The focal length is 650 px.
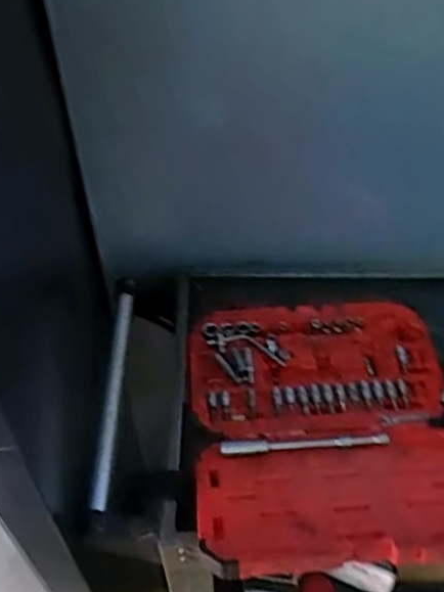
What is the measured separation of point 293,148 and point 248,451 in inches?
14.73

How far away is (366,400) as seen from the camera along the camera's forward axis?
734mm

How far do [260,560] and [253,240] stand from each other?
1.454ft

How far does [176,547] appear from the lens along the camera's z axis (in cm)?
62.2

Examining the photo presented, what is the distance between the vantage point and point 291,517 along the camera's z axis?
603mm

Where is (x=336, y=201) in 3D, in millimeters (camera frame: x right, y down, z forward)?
(149, -122, 852)

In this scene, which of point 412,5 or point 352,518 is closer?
point 352,518

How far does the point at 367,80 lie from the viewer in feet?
2.529

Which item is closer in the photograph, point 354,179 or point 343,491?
point 343,491

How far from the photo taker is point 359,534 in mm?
582

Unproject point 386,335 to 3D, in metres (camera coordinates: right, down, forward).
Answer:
(0.201, 0.049, 0.790)

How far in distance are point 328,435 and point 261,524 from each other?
0.142 meters

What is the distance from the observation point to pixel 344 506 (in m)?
0.615

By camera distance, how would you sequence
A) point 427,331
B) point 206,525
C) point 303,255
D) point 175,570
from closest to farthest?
1. point 206,525
2. point 175,570
3. point 427,331
4. point 303,255

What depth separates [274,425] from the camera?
0.709 meters

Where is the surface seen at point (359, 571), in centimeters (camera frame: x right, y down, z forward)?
(18.4, 36.8, 85.2)

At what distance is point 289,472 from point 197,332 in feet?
0.702

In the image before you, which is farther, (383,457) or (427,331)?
(427,331)

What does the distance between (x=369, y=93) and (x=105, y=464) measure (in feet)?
1.713

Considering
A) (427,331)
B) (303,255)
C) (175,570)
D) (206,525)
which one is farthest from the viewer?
(303,255)

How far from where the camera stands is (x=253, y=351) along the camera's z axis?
78.0 centimetres

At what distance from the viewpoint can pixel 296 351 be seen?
782 mm

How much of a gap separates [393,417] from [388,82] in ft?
1.275
